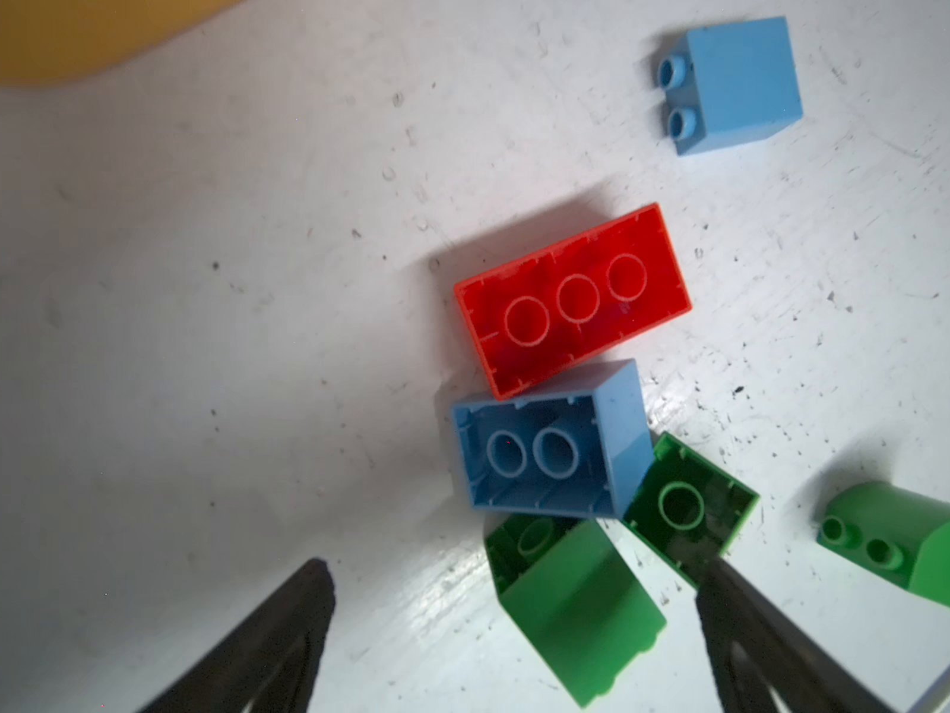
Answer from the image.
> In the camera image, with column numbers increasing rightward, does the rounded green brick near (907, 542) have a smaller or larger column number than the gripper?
larger
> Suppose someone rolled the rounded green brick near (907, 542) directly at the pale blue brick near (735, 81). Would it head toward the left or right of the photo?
left
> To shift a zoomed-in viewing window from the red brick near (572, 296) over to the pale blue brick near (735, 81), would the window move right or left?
right
